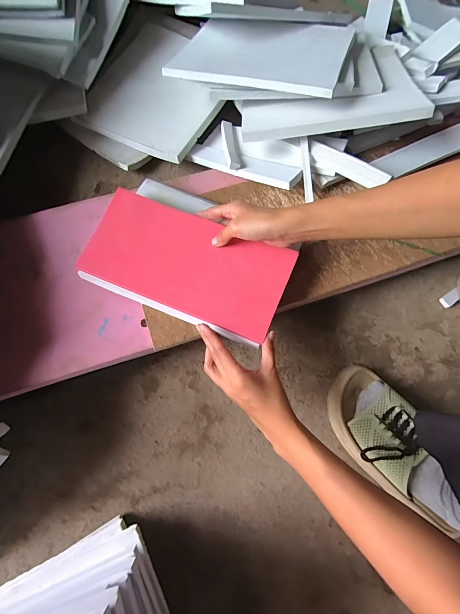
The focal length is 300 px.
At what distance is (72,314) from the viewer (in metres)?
0.419

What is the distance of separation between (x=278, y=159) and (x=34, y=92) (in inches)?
17.11

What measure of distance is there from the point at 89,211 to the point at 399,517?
1.809 feet

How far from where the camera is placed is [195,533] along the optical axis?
0.410 meters

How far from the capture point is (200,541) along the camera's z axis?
0.408m

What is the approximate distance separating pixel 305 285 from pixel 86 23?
23.10 inches

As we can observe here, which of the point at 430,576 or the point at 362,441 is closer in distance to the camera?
the point at 430,576

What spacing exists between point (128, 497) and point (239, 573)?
0.180 m

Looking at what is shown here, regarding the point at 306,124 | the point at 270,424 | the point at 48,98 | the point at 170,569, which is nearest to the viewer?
the point at 270,424

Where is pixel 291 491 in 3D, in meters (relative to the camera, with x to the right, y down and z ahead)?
(0.087, 0.260, 0.424)

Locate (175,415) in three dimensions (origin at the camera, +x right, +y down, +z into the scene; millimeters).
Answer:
(-82, 163, 451)

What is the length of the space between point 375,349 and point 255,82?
454 mm

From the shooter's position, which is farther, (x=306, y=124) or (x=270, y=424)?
(x=306, y=124)

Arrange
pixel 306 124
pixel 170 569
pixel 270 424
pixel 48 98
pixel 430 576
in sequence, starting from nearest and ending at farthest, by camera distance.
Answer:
pixel 430 576 < pixel 270 424 < pixel 170 569 < pixel 306 124 < pixel 48 98

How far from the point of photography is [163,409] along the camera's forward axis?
45.3cm

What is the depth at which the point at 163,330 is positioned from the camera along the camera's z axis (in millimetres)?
409

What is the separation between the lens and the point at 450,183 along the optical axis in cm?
26.8

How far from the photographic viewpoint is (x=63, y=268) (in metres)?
0.450

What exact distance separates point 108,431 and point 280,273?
33.3cm

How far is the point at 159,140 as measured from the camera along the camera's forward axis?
1.735ft

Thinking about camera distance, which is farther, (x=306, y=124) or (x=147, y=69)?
(x=147, y=69)

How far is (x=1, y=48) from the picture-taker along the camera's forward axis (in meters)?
0.489

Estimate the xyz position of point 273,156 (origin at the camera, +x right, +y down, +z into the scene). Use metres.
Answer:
(0.073, -0.254, 0.505)
